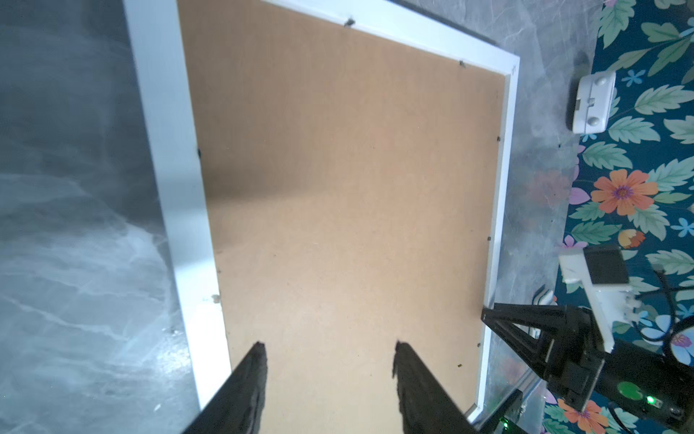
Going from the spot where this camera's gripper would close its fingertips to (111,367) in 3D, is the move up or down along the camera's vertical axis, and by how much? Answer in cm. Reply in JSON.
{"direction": "down", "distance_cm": 2.3}

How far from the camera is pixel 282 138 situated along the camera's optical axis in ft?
0.47

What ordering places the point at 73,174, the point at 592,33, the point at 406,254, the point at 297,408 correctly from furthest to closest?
1. the point at 592,33
2. the point at 406,254
3. the point at 297,408
4. the point at 73,174

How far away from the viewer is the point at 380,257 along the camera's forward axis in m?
0.20

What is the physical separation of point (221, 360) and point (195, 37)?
16.0 centimetres

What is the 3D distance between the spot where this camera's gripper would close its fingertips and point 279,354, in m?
0.09

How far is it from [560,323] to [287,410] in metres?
0.29

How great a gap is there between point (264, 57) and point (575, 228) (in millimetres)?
741

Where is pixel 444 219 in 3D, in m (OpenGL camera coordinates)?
(0.110, 0.000, -0.241)

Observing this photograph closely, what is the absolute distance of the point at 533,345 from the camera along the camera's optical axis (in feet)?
0.92

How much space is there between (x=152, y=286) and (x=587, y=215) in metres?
0.78

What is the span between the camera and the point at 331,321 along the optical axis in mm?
183

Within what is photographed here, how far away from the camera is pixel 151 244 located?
12.9 cm

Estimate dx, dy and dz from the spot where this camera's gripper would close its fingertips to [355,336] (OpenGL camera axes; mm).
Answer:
(18, -39, -105)

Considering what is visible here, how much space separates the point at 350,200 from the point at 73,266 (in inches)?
5.96

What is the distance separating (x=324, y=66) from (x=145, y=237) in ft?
0.45

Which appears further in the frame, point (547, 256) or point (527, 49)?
point (547, 256)

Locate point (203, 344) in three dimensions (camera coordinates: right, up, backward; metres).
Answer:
(-0.072, -0.065, -0.134)

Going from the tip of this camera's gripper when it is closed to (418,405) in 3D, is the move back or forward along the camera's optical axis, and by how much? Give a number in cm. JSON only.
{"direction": "back", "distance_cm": 2.4}

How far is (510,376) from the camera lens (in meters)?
0.48

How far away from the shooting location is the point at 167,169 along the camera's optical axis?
112mm

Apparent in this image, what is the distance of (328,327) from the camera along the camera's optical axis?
18.2 centimetres

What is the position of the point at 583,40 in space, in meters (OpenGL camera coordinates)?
(0.429, 0.288, -0.415)

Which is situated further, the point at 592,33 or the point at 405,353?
the point at 592,33

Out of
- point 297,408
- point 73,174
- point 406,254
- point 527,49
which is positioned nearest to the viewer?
point 73,174

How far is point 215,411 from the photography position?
0.06 m

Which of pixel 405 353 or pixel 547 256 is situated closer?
pixel 405 353
